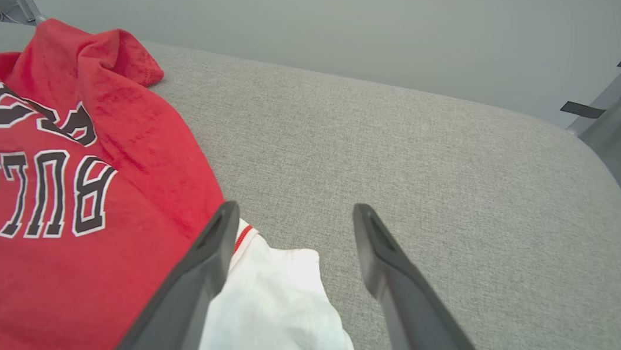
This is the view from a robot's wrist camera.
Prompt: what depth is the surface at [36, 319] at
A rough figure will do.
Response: Approximately 14 centimeters.

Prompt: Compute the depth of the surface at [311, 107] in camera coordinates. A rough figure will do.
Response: Estimated at 31 centimeters.

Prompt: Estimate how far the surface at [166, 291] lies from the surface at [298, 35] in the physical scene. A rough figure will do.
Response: 56 centimeters or so.

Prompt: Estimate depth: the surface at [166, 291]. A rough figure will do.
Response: The camera is 6 centimeters from the surface at [166, 291].

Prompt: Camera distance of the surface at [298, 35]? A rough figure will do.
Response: I'd estimate 54 centimeters.

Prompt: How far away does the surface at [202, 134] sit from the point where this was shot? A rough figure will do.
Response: Close to 26 centimeters.

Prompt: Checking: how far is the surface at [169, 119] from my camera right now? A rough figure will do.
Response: About 23 centimeters from the camera.

